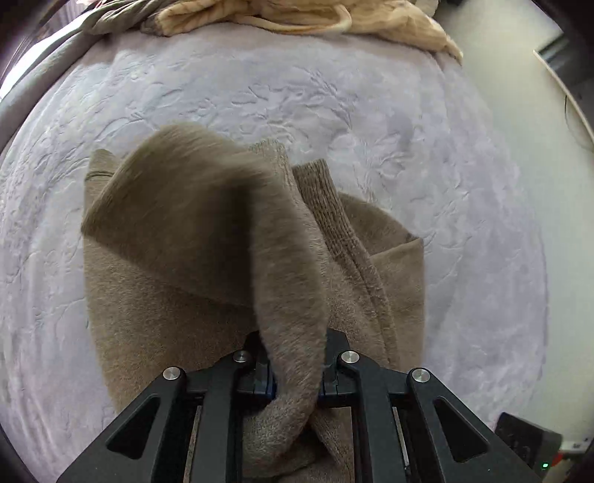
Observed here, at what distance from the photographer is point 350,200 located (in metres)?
0.178

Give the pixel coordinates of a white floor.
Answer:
(520, 156)

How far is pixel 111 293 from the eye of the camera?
13.1cm

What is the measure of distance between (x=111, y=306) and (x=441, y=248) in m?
0.300

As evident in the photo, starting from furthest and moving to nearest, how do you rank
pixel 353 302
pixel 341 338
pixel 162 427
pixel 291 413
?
pixel 353 302 → pixel 341 338 → pixel 291 413 → pixel 162 427

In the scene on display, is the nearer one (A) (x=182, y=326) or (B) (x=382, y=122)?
(A) (x=182, y=326)

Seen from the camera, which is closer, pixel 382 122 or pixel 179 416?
pixel 179 416

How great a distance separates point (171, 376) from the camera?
63mm

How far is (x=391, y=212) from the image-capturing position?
197 millimetres

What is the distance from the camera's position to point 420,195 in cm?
20.7

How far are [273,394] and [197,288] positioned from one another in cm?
6.8

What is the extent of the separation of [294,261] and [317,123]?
0.163 m

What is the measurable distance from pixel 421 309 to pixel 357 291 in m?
0.073

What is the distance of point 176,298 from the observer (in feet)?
0.442

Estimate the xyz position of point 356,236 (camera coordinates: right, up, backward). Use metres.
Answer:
(0.043, 0.012, -0.164)

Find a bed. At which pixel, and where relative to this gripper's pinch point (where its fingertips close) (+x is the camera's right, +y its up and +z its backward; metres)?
(371, 122), offset (0.077, 0.172, -0.074)

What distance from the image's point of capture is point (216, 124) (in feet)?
0.543

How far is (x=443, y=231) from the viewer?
0.203 m

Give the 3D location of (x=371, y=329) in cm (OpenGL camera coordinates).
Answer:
(5.4, -5.6, -15.6)

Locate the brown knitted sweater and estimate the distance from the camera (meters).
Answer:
(178, 297), 0.135 meters
